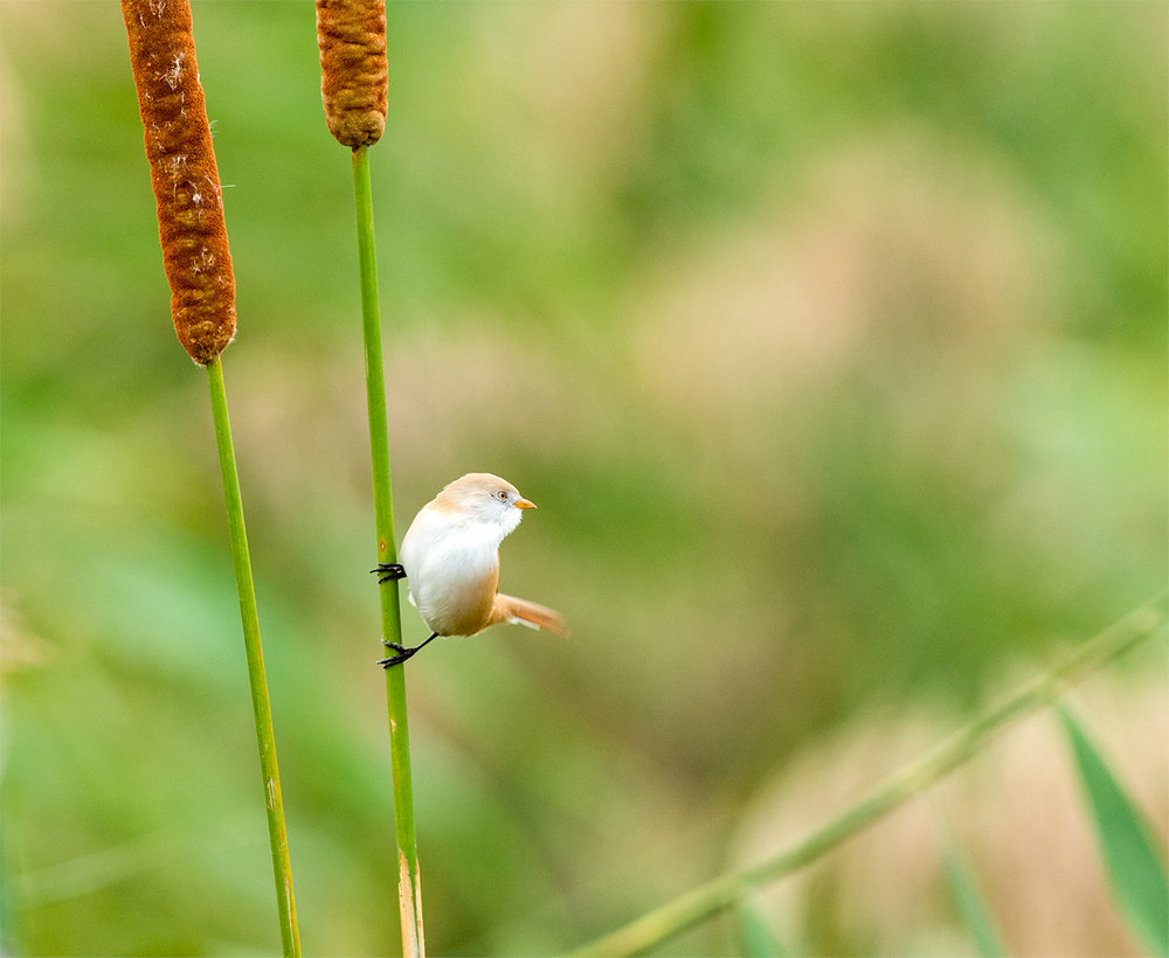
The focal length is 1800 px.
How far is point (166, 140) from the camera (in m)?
0.618
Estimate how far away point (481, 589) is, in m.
0.747
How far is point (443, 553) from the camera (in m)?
0.742
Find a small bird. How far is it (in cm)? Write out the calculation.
Position in the image: (464, 563)
Endpoints: (450, 633), (478, 472)
Span in the image = √((478 − 450)² + (633 − 472)²) = 163 px
Real span ≈ 6.8 cm
Distance from the camera = focal length × real span / span in the image = 1800 × 6.8 / 163 = 75.1 cm
